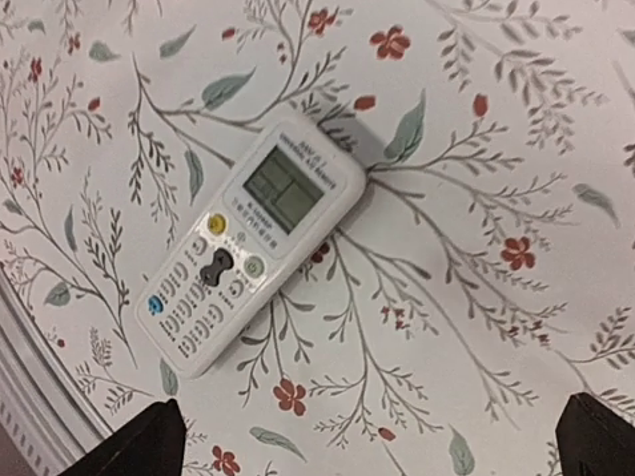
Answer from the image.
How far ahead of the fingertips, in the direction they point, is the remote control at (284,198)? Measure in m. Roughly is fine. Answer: 0.10 m forward.
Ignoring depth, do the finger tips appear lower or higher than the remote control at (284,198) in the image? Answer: Lower.
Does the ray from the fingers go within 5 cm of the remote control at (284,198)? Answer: Yep.
